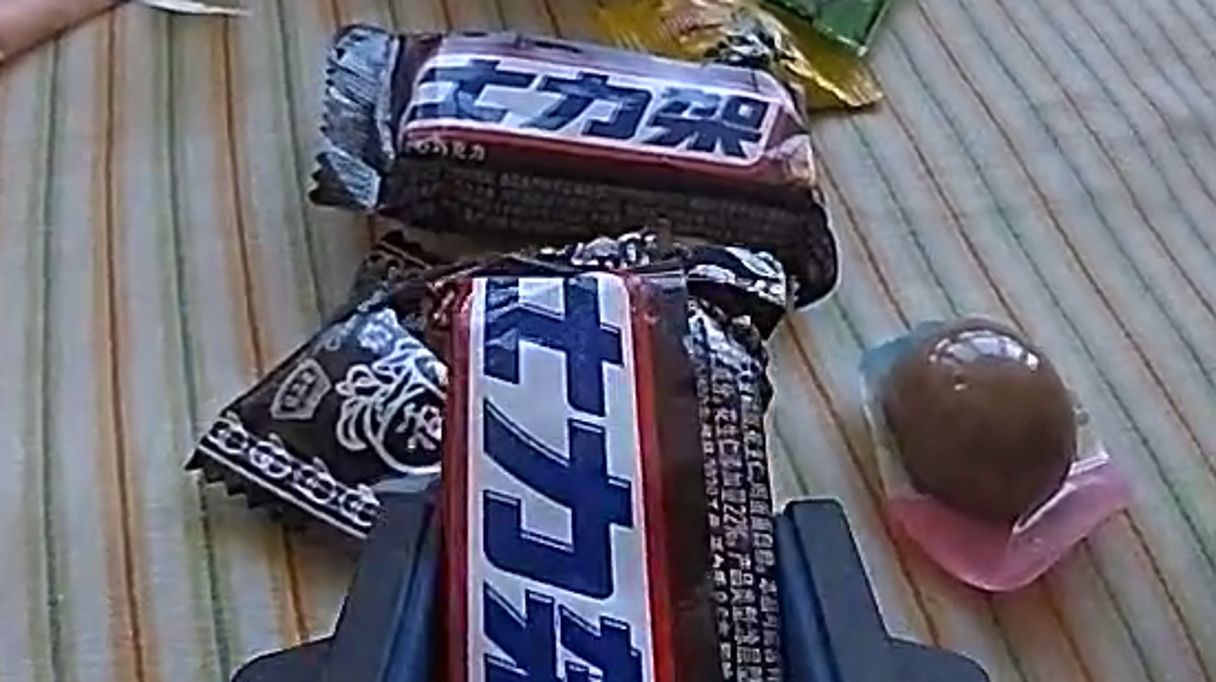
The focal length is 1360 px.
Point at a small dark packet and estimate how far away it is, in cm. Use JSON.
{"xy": [482, 133], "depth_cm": 18.5}
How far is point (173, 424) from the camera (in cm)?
16.2
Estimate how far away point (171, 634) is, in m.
0.141
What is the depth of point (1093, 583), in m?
0.171
